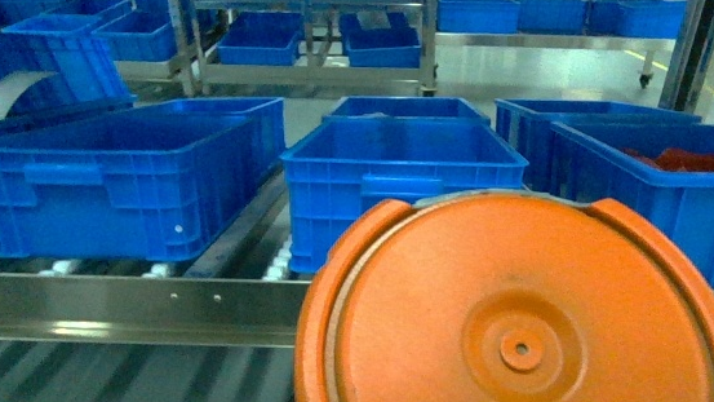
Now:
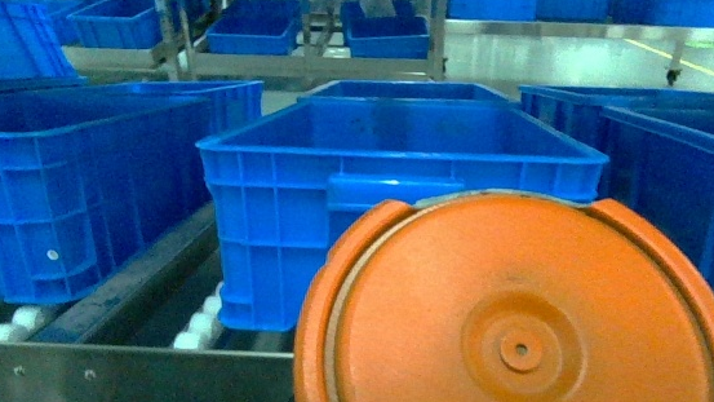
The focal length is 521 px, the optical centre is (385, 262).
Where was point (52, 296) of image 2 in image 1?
[176, 256]
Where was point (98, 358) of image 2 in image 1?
[223, 287]
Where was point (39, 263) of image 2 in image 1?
[169, 234]
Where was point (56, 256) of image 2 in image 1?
[180, 229]
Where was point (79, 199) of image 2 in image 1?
[193, 192]
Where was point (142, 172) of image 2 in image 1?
[221, 174]
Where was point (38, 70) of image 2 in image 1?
[104, 91]
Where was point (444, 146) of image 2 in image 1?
[433, 152]
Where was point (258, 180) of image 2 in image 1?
[319, 178]
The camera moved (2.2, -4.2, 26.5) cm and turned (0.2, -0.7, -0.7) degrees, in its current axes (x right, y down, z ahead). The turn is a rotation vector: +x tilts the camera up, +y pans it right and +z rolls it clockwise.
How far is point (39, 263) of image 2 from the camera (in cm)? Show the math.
Match in image 1: (169, 234)
Lens distortion: small
Corrected for the turn = (169, 234) rotated by (-0.2, 0.7, 0.7) degrees = (177, 233)
Disparity in x = 177 - 39 = 138 px
Pixels from centre = 177 - 385 = -208 px
Depth = (focal length × move right - pixels from centre × move ahead) / disparity = (521 × 2.2 - (-208) × 26.5) / 138 = (1146.2 - (-5512)) / 138 = 6658.2 / 138 = 48.2 cm
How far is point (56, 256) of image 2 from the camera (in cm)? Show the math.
Match in image 1: (180, 229)
Lens distortion: small
Corrected for the turn = (180, 229) rotated by (-0.2, 0.7, 0.7) degrees = (188, 229)
Disparity in x = 188 - 56 = 132 px
Pixels from centre = 188 - 385 = -197 px
Depth = (focal length × move right - pixels from centre × move ahead) / disparity = (521 × 2.2 - (-197) × 26.5) / 132 = (1146.2 - (-5220.5)) / 132 = 6366.7 / 132 = 48.2 cm
